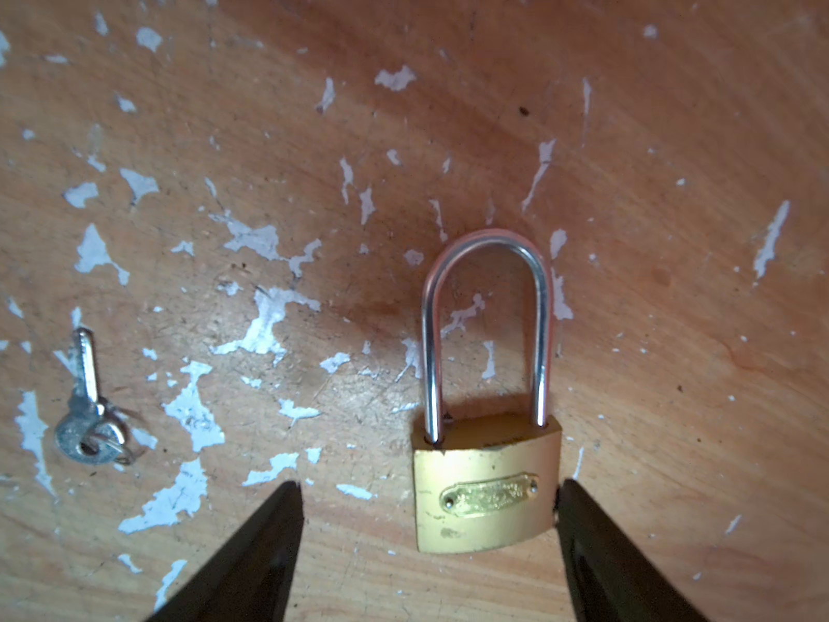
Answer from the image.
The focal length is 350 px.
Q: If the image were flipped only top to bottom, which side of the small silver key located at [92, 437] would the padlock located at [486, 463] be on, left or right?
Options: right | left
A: right
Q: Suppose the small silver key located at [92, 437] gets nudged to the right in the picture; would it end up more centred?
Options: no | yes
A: yes
